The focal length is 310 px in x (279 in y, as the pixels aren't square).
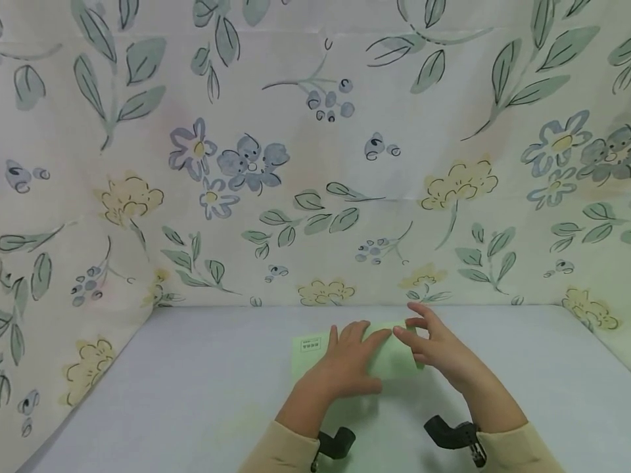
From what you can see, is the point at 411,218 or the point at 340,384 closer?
the point at 340,384

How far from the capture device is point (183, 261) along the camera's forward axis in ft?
2.26

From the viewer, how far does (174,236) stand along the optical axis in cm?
64.0

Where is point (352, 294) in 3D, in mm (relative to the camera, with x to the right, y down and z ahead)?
(87, 150, 715)

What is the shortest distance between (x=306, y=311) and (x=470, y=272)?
0.39 metres

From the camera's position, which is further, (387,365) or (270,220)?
(270,220)

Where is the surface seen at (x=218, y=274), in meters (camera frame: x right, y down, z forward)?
(-0.208, 0.092, 0.683)

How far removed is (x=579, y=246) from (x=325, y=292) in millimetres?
552

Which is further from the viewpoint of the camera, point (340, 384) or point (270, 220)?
point (270, 220)

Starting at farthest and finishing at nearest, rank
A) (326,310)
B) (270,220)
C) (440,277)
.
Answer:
(326,310) → (440,277) → (270,220)

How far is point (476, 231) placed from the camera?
0.58m

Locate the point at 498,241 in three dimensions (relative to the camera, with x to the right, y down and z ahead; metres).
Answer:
(0.368, 0.011, 0.590)

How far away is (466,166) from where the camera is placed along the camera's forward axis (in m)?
0.51

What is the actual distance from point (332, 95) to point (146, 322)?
65.9 centimetres

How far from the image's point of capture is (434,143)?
1.615 ft

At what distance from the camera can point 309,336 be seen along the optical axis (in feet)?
1.95

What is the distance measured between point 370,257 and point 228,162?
0.34 m

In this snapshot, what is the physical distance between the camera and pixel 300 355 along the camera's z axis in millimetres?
562

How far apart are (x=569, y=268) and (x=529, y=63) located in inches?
18.95

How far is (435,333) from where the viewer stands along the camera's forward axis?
1.450 ft

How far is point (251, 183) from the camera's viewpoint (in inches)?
21.29

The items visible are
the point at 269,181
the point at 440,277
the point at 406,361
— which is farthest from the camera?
the point at 440,277

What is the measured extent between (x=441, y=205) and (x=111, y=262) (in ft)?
2.10
